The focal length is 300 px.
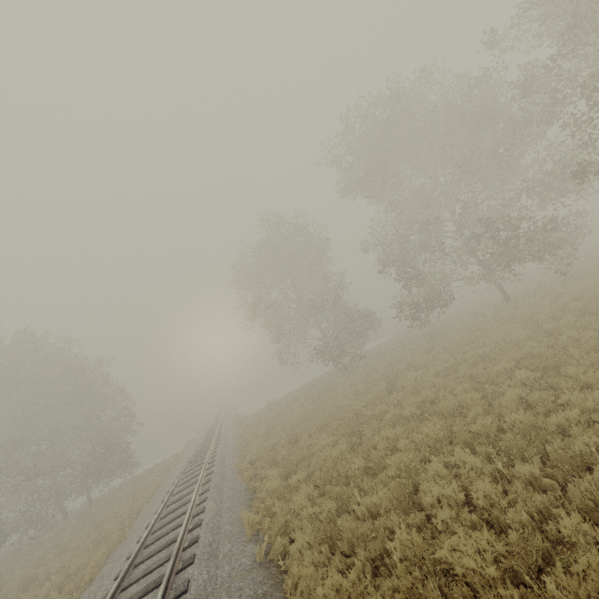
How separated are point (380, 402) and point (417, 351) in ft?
23.8

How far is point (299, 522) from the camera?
6.89m

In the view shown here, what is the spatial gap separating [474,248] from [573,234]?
812 centimetres

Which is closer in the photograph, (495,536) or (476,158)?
(495,536)

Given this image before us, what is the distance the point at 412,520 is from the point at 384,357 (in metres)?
19.7

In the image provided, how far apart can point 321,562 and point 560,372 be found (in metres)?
8.04

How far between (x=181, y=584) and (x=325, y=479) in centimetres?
393

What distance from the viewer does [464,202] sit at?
712 inches

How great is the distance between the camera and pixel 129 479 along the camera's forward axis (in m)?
30.3

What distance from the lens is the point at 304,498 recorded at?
314 inches

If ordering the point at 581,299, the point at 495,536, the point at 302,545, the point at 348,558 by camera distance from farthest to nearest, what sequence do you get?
1. the point at 581,299
2. the point at 302,545
3. the point at 348,558
4. the point at 495,536

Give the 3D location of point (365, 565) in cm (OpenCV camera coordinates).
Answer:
(113, 455, 512)

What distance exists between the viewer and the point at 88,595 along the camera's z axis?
8.63m

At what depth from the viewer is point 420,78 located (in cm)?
1989

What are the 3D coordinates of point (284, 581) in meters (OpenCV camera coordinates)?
(-0.29, 5.27, 5.59)

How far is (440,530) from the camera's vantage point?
487cm

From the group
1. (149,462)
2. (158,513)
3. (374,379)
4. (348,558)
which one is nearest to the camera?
(348,558)

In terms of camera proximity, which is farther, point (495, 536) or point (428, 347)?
point (428, 347)

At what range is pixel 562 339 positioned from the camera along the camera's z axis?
9.62 metres

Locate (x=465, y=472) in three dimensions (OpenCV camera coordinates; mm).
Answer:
(3239, 3367, 5840)

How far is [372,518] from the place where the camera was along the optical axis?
6.44 meters

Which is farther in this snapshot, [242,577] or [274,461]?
[274,461]
